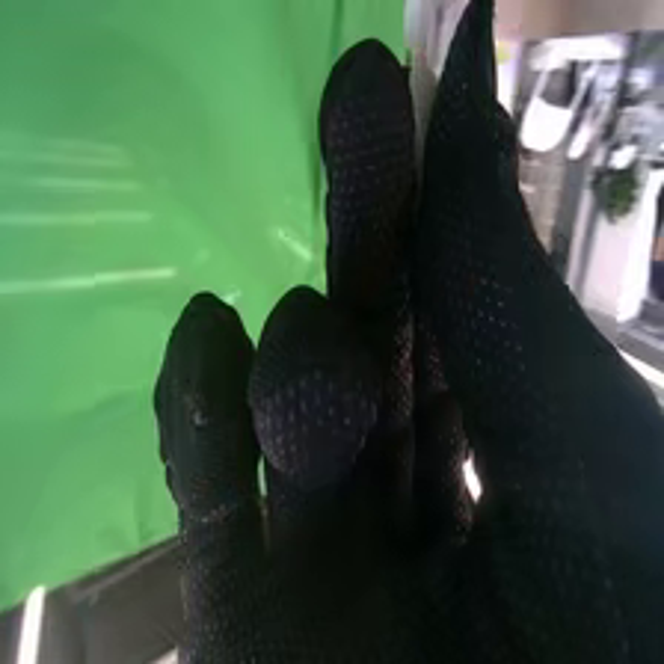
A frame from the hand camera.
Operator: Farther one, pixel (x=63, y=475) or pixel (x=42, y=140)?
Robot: pixel (x=63, y=475)
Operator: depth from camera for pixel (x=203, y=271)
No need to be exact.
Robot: 1150 millimeters
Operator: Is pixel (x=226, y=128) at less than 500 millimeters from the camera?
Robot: no
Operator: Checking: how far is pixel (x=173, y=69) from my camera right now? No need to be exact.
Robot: 978 millimeters
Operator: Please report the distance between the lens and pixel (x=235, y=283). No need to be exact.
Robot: 1211 millimeters
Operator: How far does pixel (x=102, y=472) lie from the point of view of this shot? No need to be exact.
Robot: 1129 millimeters
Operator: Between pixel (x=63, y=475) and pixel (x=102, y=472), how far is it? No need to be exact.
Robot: 103 millimeters
